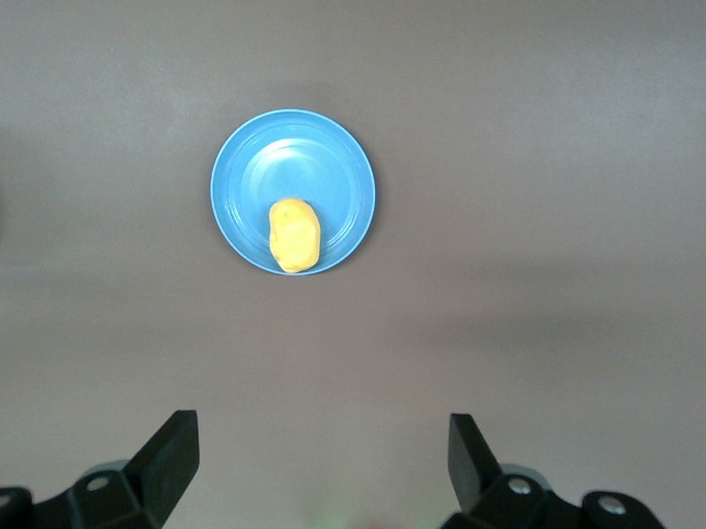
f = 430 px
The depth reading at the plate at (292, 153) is 0.525m.
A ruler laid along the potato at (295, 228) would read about 0.088m.
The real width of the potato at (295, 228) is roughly 0.059m.
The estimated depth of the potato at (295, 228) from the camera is 0.494m.
